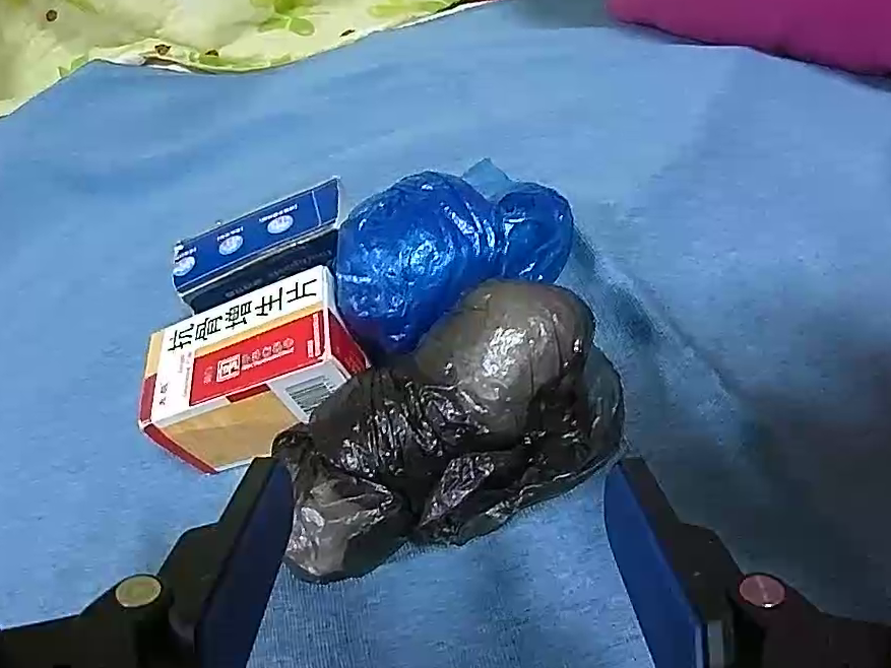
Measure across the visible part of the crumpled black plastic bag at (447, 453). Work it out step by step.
Actual span ≈ 5.8 cm
Endpoints: (396, 360), (491, 532)
Span in pixels = √((491 - 396)² + (532 - 360)²) = 196 px
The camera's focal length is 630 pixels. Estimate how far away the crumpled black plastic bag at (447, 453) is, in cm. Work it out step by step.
Depth = focal length · actual span / span in pixels = 630 · 5.8 / 196 = 18.6 cm
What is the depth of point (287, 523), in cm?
11.4
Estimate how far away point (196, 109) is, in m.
0.544
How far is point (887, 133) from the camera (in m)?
0.309
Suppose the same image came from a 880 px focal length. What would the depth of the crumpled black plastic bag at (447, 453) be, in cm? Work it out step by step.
Depth = focal length · actual span / span in pixels = 880 · 5.8 / 196 = 26.0 cm
